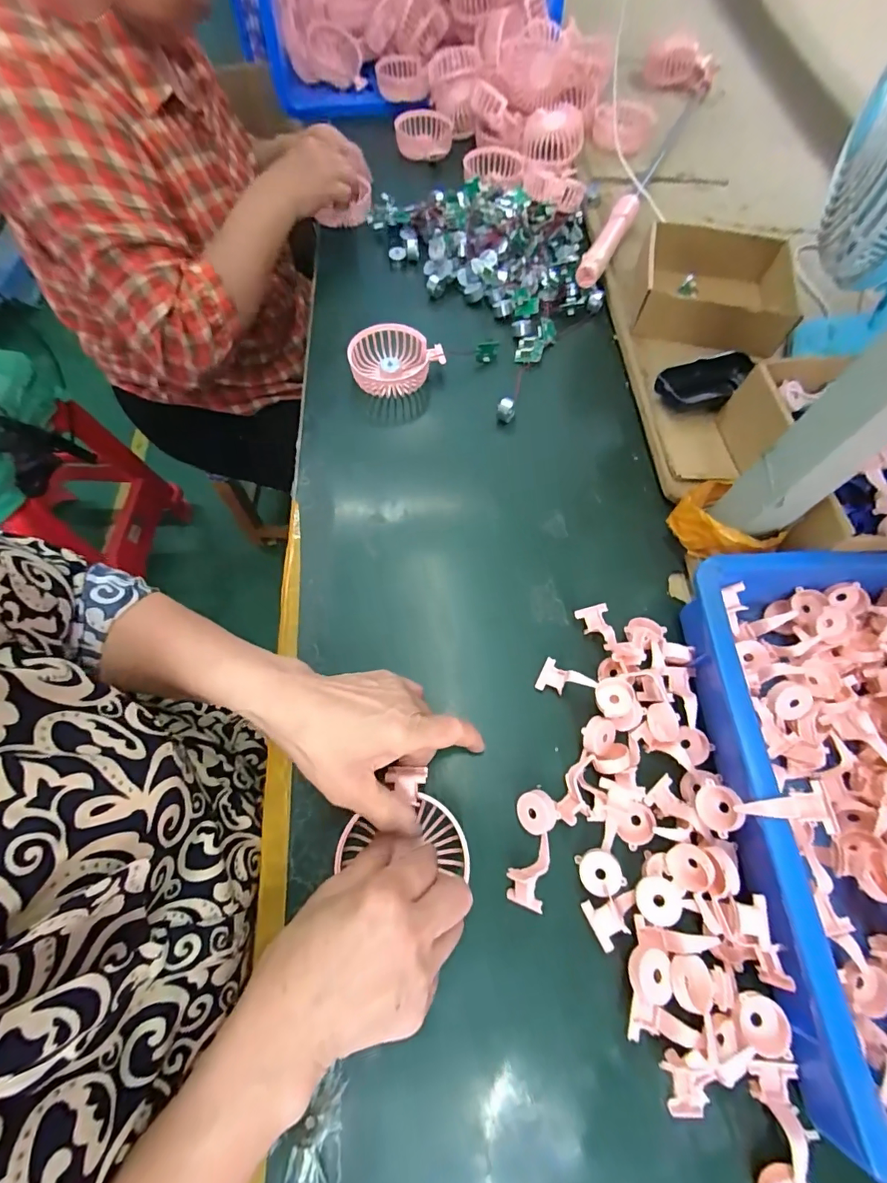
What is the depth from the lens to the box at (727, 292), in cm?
54.3
